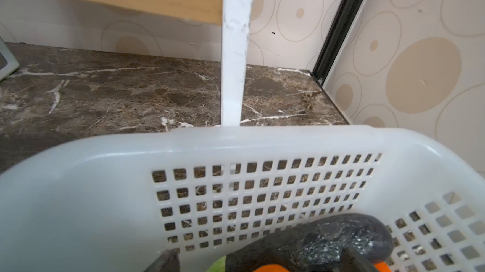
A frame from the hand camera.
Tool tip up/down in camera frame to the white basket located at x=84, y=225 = up
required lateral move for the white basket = left
